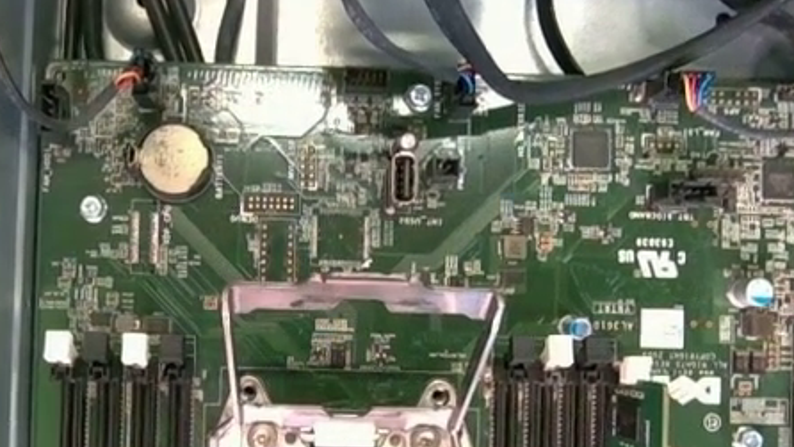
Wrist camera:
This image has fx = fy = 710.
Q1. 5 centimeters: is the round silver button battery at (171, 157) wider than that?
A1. no

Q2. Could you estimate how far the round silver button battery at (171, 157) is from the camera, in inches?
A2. around 7.9 inches

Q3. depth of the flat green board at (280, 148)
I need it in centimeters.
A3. around 20.8 centimeters

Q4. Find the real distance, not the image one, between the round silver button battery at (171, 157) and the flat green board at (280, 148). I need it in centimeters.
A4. around 3.2 centimeters

